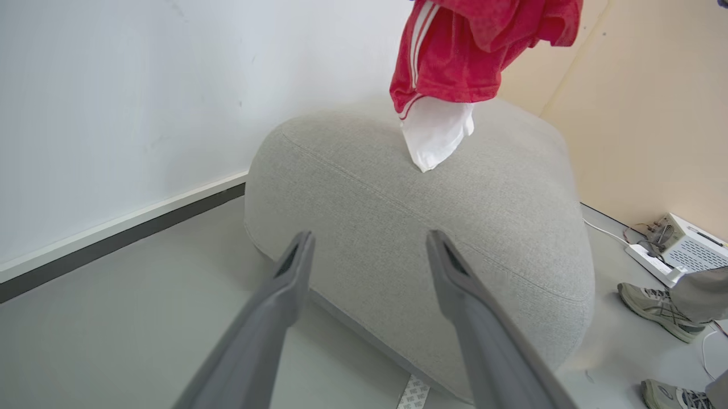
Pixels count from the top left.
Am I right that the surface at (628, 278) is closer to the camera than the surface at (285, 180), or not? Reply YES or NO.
NO
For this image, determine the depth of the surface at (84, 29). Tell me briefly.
Roughly 34.4 centimeters.
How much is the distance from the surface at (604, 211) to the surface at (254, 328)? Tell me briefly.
approx 208.8 centimeters
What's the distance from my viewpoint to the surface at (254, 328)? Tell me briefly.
Looks like 6.6 centimeters.
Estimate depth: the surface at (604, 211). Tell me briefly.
158.9 centimeters from the camera.
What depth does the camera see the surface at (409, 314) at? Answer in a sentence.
Its depth is about 38.9 centimeters.
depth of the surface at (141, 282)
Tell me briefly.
50.7 centimeters, roughly.
